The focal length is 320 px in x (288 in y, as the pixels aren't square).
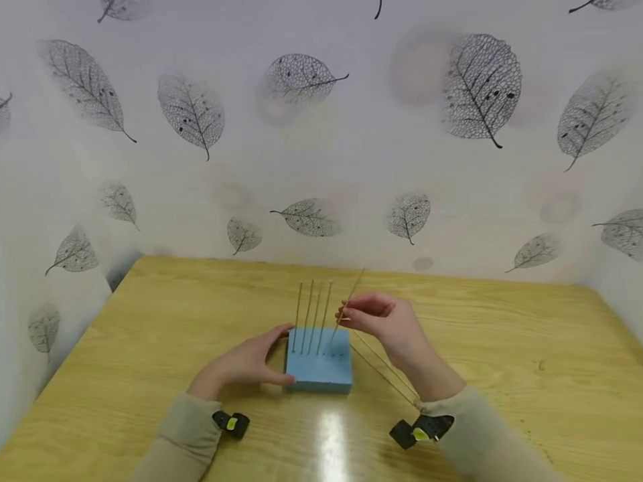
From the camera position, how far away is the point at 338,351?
0.510 metres

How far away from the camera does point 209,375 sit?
0.418 meters

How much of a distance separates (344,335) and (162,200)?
1.475ft

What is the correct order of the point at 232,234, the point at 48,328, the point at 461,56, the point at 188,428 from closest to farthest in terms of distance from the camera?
the point at 188,428, the point at 461,56, the point at 48,328, the point at 232,234

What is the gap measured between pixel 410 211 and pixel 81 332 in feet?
2.152

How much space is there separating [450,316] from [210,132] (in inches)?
22.48

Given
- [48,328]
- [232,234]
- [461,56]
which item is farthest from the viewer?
[232,234]

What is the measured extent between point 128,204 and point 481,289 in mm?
756

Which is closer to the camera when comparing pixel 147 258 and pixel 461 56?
pixel 461 56

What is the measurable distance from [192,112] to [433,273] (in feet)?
1.929

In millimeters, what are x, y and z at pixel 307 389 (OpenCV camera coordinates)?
(-23, 260, 500)

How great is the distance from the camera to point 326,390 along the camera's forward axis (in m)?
0.502

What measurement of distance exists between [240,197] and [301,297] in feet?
0.825

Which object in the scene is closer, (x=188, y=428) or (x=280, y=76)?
(x=188, y=428)

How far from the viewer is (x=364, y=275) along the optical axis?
0.711 meters

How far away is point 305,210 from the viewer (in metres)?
0.609

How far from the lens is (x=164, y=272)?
66.8 centimetres

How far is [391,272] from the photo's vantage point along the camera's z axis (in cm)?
71.9

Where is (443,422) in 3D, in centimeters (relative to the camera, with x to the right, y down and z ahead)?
(13.4, 22.3, 36.9)

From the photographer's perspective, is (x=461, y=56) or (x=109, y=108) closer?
(x=461, y=56)

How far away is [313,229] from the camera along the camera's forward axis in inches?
25.34

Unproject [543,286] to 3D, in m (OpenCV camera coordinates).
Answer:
(0.448, 0.103, 0.700)

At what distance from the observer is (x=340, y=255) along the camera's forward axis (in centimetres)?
69.3
